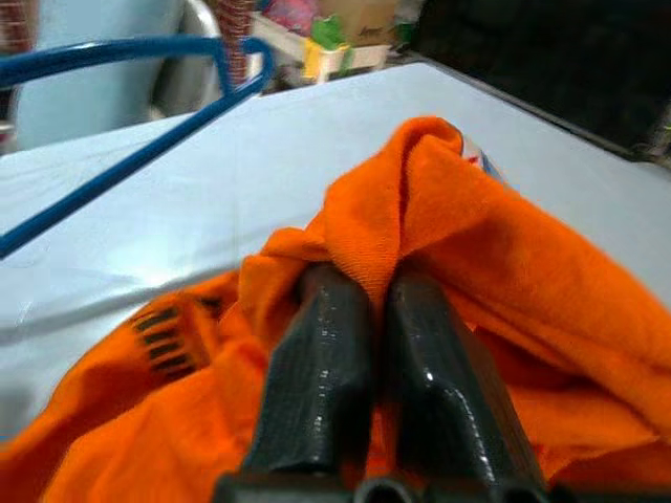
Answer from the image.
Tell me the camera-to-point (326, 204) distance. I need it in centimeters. 9.1 centimetres
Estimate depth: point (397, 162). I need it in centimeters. 8.9 centimetres
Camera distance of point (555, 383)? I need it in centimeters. 9.4 centimetres
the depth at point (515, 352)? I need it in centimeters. 9.5 centimetres
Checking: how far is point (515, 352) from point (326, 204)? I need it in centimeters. 5.4 centimetres
